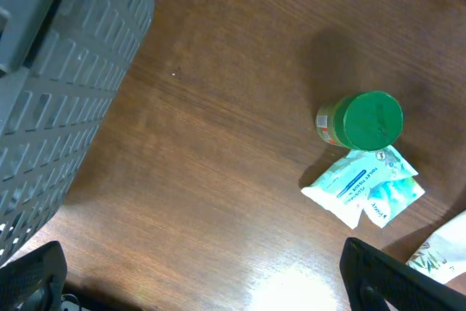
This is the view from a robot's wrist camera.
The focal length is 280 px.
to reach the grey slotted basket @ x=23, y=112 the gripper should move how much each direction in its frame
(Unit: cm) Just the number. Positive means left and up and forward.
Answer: 10.8, 2.3, 8.9
